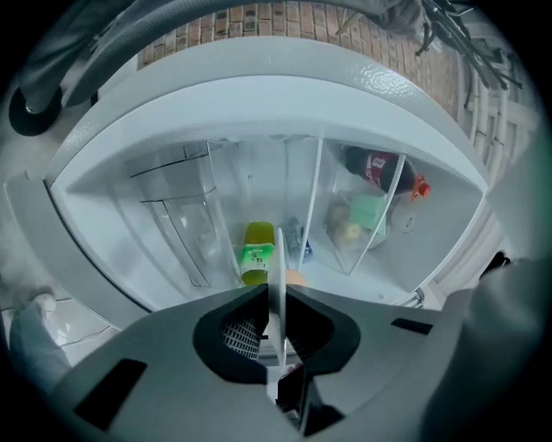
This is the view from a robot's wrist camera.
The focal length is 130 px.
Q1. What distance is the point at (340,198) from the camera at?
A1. The picture puts the point at (340,198) at a depth of 526 millimetres.

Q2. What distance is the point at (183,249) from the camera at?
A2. The picture puts the point at (183,249) at a depth of 241 millimetres.

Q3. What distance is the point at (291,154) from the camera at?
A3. The picture puts the point at (291,154) at a depth of 428 millimetres.

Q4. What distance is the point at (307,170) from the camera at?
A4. The picture puts the point at (307,170) at a depth of 465 millimetres.

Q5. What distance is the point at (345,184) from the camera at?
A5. The picture puts the point at (345,184) at a depth of 499 millimetres.

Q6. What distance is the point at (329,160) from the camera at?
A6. The picture puts the point at (329,160) at a depth of 443 millimetres.

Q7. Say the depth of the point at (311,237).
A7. The point at (311,237) sits 558 millimetres from the camera.

